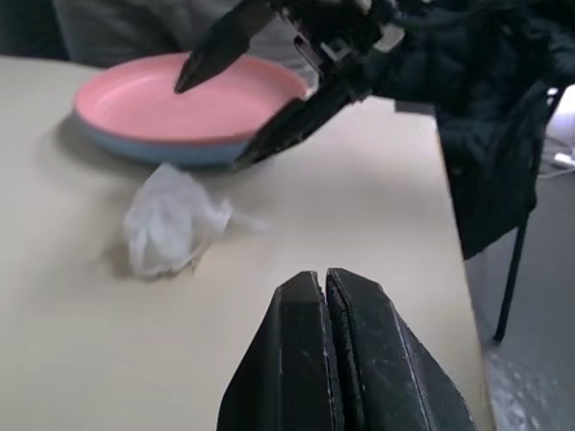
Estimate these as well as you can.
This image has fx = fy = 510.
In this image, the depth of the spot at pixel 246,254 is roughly 301 mm.
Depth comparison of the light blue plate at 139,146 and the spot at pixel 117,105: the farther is the spot at pixel 117,105.
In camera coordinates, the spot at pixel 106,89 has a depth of 471 mm.
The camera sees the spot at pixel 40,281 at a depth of 272 mm.
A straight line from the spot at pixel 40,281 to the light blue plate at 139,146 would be 132 mm long.
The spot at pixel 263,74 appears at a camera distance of 492 mm.
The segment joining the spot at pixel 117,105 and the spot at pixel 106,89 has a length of 24 mm.
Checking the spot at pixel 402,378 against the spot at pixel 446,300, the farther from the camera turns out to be the spot at pixel 446,300.
